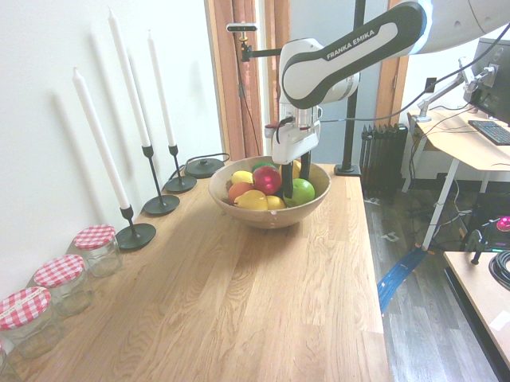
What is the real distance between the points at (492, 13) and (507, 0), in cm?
2.0
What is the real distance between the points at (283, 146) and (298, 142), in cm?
6.5
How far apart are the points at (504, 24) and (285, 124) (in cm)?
38.4
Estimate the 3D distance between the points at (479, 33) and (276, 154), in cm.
38.9
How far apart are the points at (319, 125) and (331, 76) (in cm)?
27.8
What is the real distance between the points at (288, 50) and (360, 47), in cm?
20.2
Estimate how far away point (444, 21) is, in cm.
44.3
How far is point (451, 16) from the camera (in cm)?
43.8
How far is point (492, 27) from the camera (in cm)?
44.5
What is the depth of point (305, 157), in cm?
80.9
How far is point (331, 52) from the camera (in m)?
0.517
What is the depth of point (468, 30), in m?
0.447
